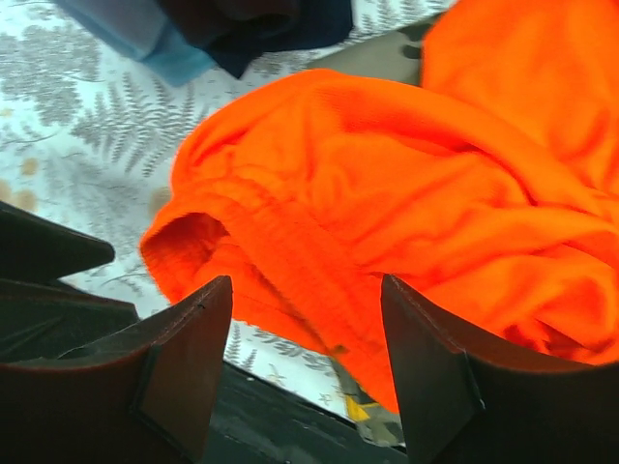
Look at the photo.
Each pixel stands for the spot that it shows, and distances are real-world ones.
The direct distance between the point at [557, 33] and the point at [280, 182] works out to 19.4 cm.
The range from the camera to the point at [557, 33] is 23.1 cm.
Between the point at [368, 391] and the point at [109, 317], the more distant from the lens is the point at [368, 391].
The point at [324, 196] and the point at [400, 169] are 4.5 cm apart.
